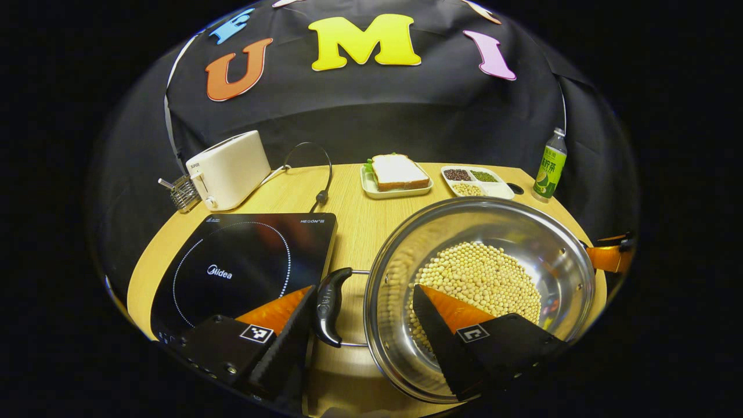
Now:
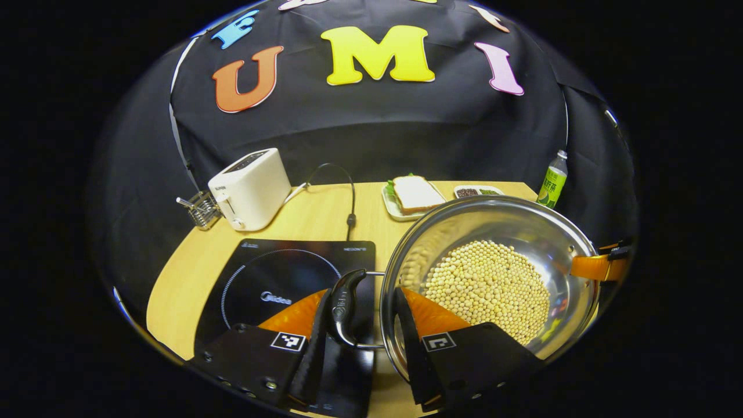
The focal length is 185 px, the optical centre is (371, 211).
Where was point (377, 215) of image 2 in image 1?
[352, 193]
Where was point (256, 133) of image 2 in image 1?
[242, 119]
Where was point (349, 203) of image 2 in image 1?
[325, 182]
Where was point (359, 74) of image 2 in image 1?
[343, 60]
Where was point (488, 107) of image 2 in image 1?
[479, 90]
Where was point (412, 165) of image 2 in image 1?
[397, 146]
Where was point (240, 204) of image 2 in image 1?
[212, 181]
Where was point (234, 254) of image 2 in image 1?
[197, 229]
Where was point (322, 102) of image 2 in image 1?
[307, 87]
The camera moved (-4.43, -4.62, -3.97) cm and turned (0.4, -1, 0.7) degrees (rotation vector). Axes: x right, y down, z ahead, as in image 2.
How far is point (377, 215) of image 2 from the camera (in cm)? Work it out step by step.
In image 1: (352, 193)
Lens distortion: small
With the camera's turn undone = (352, 193) rotated by (-0.4, 1, -0.7) degrees = (355, 195)
Shift in x = 355 - 377 = -22 px
Pixels from centre = 355 - 371 = -16 px
Depth = (focal length · move right - pixels from centre · move ahead) / shift = (185 · (-4.43) - (-16) · (-3.97)) / (-22) = (-819.55 - 63.52) / (-22) = -883.07 / (-22) = 40.1 cm
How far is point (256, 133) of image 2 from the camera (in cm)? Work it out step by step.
In image 1: (242, 119)
Lens distortion: too large to triangulate
Estimated depth ≈ 48.1 cm
